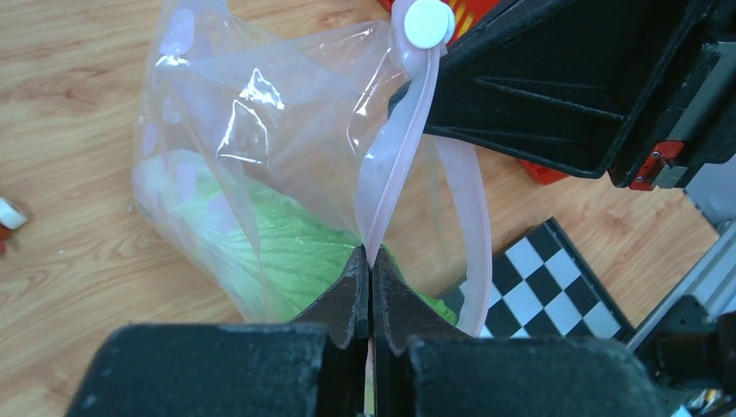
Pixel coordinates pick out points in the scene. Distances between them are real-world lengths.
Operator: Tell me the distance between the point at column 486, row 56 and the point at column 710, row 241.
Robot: 64.9 cm
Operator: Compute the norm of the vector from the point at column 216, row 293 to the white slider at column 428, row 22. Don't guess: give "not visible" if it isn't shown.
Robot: 31.5 cm
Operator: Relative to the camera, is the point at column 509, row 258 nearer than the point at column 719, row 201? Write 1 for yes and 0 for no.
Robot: 1
